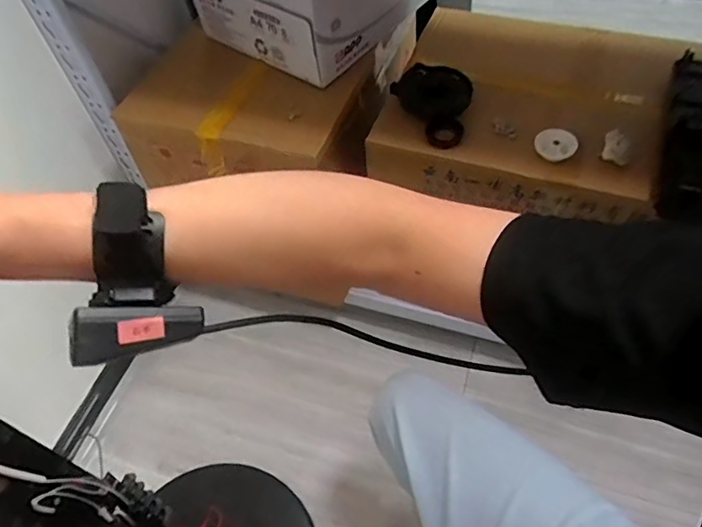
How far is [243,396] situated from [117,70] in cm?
75.1

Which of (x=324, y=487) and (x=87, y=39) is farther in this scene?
(x=324, y=487)

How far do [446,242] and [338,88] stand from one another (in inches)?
31.38

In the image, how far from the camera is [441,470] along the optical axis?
70.2 cm

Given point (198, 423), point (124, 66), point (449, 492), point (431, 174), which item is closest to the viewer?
point (449, 492)

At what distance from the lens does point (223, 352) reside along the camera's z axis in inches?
51.90

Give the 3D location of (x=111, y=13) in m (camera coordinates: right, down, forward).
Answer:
(-0.519, -0.542, 1.206)

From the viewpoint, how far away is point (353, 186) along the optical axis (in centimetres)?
33.6

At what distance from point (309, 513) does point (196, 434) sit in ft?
1.043

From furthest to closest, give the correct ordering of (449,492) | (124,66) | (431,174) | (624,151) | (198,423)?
(198,423) > (124,66) > (431,174) > (624,151) > (449,492)

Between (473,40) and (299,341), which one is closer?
(473,40)

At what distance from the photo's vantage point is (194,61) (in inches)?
48.33

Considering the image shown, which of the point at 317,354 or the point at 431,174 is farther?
the point at 317,354

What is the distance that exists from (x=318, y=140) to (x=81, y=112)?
503mm

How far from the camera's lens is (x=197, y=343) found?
50.88 inches

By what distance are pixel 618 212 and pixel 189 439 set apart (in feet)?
3.299

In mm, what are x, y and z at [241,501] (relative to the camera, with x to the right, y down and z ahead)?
(-222, 484, 1132)

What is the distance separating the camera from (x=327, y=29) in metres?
0.965

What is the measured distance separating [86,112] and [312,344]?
27.60 inches

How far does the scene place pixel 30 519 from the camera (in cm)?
57.2

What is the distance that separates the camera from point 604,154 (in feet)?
2.594

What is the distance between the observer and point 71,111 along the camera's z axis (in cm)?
109.1

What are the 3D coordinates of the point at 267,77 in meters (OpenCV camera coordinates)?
(-0.155, -0.345, 1.033)
